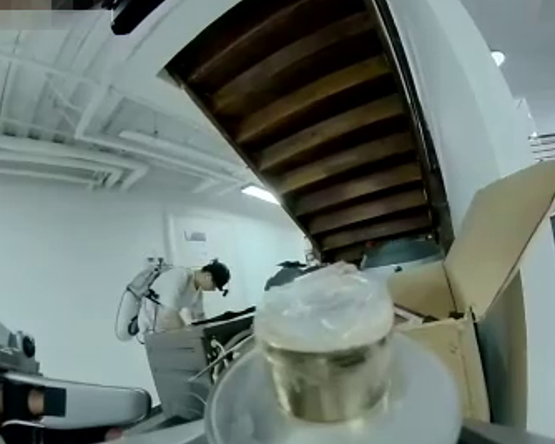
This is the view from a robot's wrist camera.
Q: Please report the distance between the lens and the spot at pixel [296, 160]. Give it in metres.
A: 2.08
Q: Distance of the spot at pixel [245, 200] from the lens? Give it in metres.
A: 3.92
Q: What is the direct line distance between the spot at pixel [226, 187] and the spot at pixel [245, 200]? Give it in metres.
A: 0.70
Q: How far away from the viewer does the spot at pixel [246, 226] sit? Give it in metres.
A: 3.79
Q: What is the depth value of the spot at pixel [314, 170]? Give it in metres.
A: 2.11
Q: Give the depth of the spot at pixel [424, 108] relative to the camera. Give it in metres.
A: 1.88
Q: Has the spot at pixel [226, 187] got more than 5.5 meters of space between it and the camera? (yes/no)
A: no
